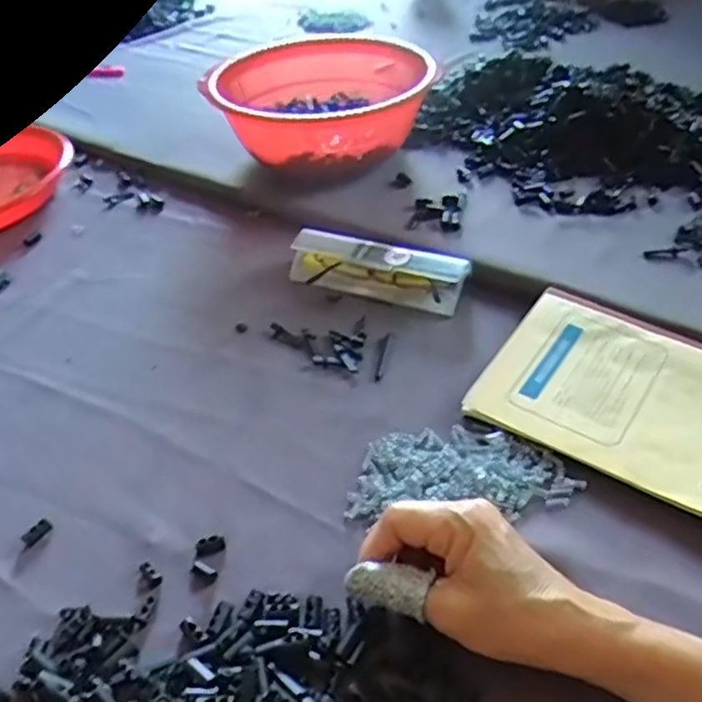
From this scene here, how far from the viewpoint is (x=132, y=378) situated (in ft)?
1.724

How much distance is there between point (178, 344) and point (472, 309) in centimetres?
24.9

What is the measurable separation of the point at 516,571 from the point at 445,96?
632 millimetres

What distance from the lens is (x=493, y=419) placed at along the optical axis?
1.470ft

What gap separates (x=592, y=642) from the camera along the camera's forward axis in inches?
11.95

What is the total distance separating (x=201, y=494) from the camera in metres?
0.430

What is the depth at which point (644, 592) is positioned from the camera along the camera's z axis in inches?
14.44

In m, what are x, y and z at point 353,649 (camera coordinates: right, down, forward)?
(0.002, 0.155, 0.344)

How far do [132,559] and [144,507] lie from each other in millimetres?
39

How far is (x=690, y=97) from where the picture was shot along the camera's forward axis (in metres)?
0.774

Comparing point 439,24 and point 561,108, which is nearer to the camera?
point 561,108

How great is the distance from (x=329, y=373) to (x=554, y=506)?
0.621 feet

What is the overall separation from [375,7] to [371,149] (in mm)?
685

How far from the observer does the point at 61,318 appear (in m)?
0.586

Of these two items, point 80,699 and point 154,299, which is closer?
point 80,699

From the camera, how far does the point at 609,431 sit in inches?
16.85

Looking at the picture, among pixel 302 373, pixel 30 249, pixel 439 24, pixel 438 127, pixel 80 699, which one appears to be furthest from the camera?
pixel 439 24

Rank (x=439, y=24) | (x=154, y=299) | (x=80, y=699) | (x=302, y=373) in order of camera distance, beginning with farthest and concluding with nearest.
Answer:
(x=439, y=24), (x=154, y=299), (x=302, y=373), (x=80, y=699)

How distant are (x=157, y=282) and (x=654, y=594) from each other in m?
0.477

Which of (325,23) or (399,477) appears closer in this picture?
(399,477)

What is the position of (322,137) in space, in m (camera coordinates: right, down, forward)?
(-0.028, -0.208, 0.643)

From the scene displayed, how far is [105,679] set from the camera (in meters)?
0.342

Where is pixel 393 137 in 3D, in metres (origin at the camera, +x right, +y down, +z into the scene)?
(0.043, -0.215, 0.665)
